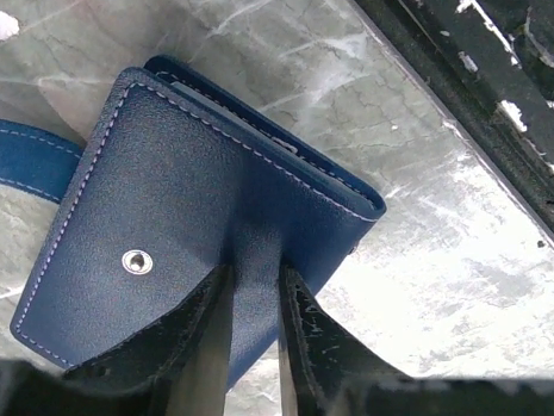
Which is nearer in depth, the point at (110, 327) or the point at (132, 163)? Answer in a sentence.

The point at (132, 163) is closest.

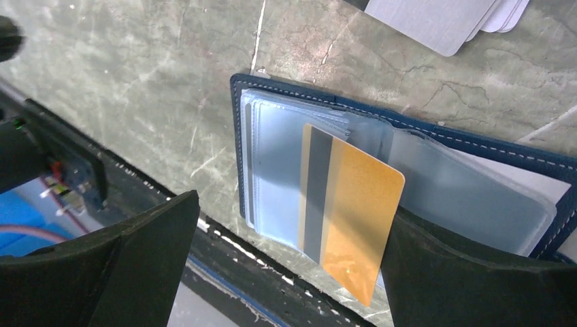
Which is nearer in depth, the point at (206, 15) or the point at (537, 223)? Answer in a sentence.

The point at (537, 223) is closest.

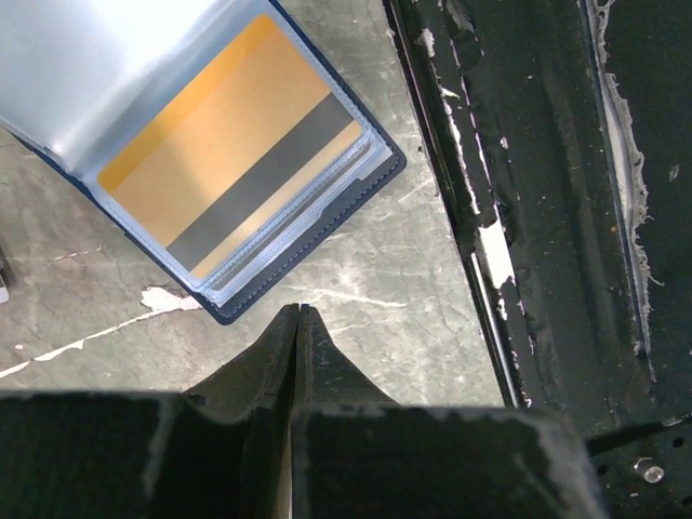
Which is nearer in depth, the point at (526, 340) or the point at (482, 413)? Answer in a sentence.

The point at (482, 413) is closest.

